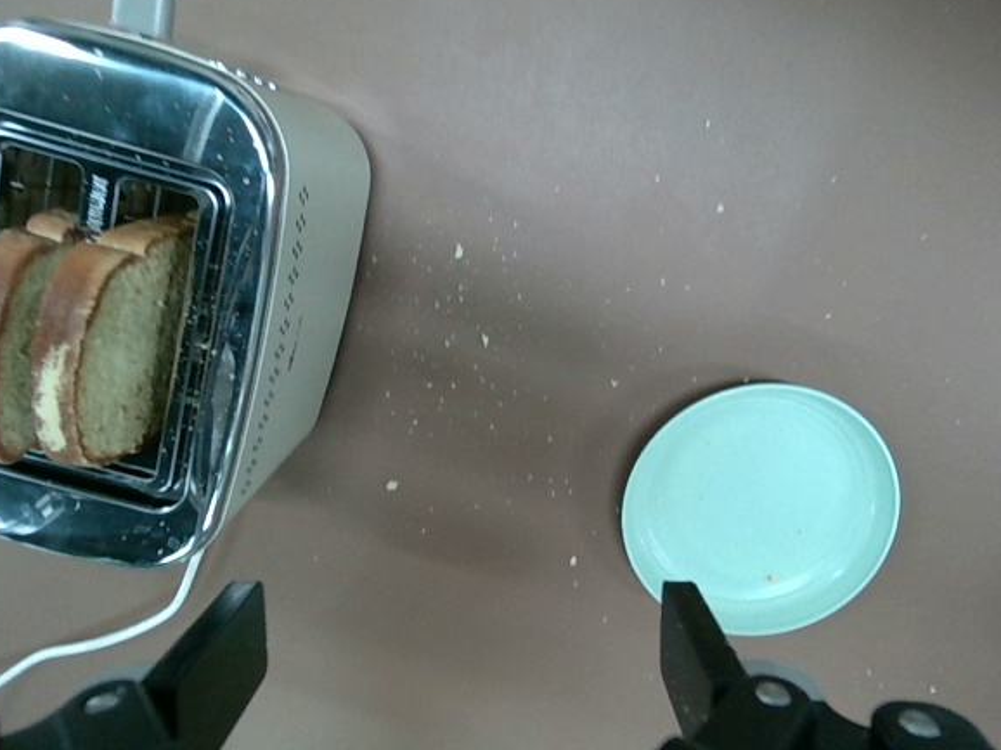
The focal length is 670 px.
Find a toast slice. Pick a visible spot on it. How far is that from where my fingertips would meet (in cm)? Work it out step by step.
Where the fingertips would meet: pixel (465, 595), depth ≈ 16.4 cm
Toast slice: pixel (115, 298), depth ≈ 26.6 cm
Ahead = object depth - fingertip depth = 26.6 - 16.4 = 10.2 cm
Right of the fingertips ≈ -14.7 cm
Down from the fingertips ≈ -7.9 cm
Total distance = √(ahead² + right² + down²) = √(10.2² + (-14.7)² + (-7.9)²) = 19.6 cm
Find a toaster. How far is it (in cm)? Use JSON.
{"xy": [108, 125], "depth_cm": 27.8}
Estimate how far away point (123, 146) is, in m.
0.280
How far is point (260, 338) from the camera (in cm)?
31.0
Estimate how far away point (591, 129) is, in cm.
44.7
